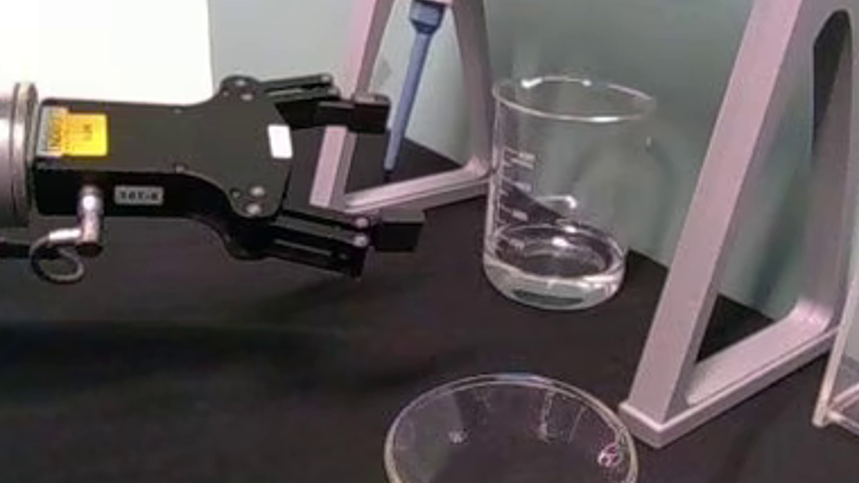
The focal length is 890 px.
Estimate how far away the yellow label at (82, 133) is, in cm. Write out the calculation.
Real size ≈ 2.1 cm
Endpoints: (47, 130), (106, 135)
Apparent size = √((106 - 47)² + (135 - 130)²) = 59 px
Depth = focal length · real size / apparent size = 890 · 2.1 / 59 = 31.7 cm
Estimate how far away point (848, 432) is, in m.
0.423
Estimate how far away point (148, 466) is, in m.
0.366
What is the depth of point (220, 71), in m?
1.054
